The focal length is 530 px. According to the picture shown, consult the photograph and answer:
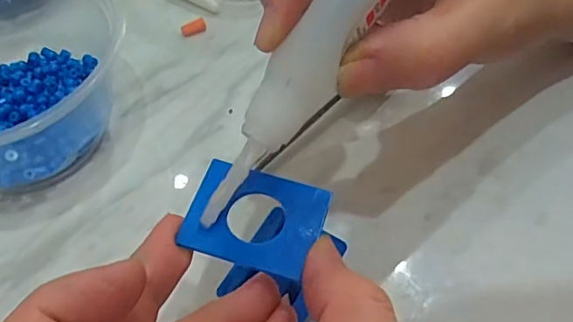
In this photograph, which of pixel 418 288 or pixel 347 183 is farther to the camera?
pixel 347 183

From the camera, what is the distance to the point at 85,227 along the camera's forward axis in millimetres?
234

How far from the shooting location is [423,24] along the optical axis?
0.16m

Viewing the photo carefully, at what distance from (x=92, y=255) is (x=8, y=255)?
0.03 meters

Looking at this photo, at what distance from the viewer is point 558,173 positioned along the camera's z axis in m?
0.25

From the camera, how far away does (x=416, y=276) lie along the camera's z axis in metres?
0.22

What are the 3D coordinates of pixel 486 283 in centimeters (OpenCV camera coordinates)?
(8.3, 5.1, 22.2)

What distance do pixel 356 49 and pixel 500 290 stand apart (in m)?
0.13

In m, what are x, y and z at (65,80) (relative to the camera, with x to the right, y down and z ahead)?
(-0.110, -0.040, 0.265)

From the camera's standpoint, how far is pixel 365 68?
0.16 m

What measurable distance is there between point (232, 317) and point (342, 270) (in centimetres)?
3.5

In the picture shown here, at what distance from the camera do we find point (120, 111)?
0.27 meters

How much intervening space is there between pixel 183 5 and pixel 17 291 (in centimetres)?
17.9

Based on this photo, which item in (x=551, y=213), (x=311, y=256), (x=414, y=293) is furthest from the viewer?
(x=551, y=213)

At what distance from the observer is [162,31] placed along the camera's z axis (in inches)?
11.92

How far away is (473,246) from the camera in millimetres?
231

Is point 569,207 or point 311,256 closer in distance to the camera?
point 311,256

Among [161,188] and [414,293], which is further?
[161,188]

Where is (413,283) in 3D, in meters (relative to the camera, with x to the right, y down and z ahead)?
(0.052, 0.051, 0.221)

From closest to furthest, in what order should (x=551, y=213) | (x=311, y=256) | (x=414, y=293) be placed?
(x=311, y=256) < (x=414, y=293) < (x=551, y=213)

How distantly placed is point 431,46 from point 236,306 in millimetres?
94

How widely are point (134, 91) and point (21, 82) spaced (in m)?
0.05

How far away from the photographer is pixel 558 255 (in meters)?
0.23
